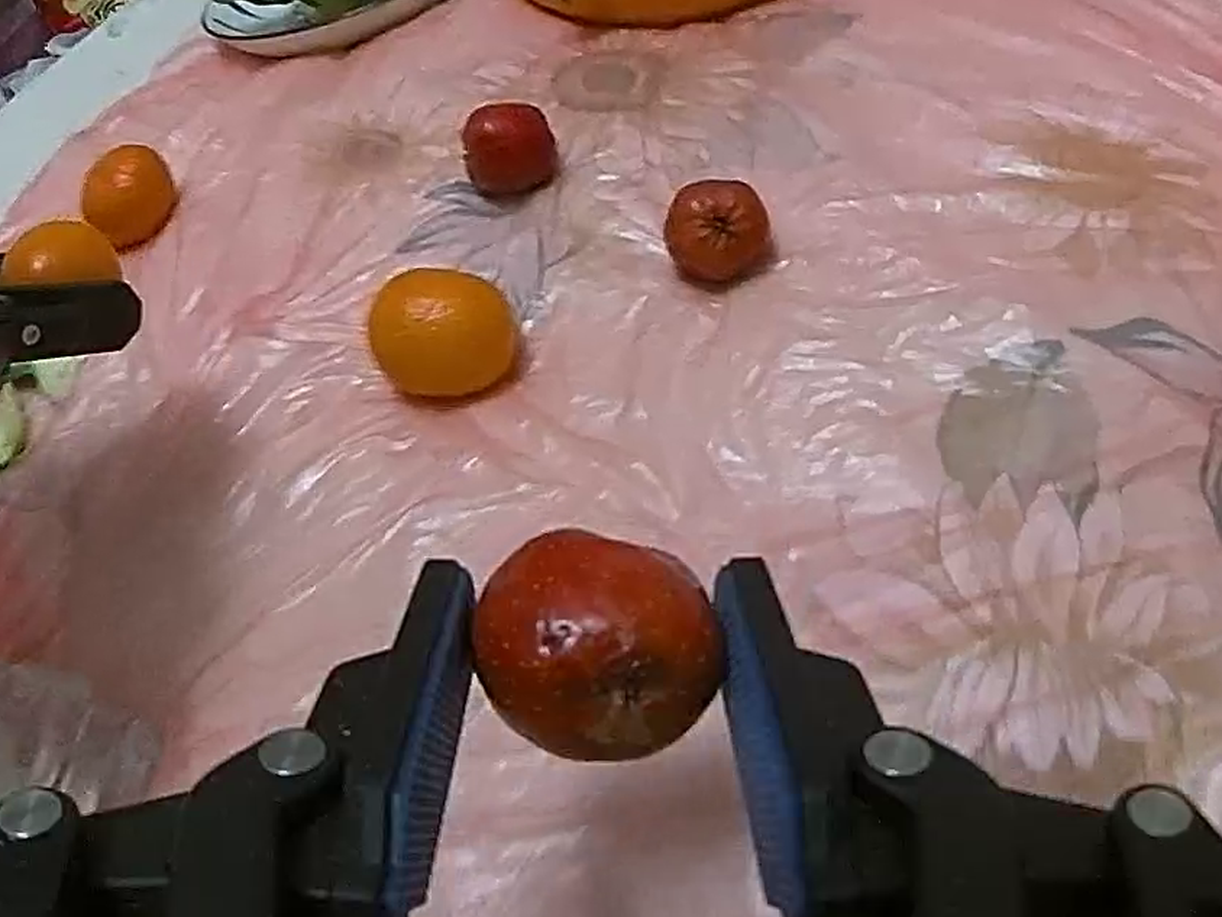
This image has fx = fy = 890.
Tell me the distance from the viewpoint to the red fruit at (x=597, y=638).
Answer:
Around 0.100 meters.
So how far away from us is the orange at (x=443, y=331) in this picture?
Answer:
Around 0.254 meters.
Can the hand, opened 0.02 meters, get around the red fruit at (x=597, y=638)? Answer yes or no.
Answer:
No.
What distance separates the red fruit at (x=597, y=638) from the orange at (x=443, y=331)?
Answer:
Around 0.164 meters.
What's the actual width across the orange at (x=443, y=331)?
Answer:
Around 0.045 meters.
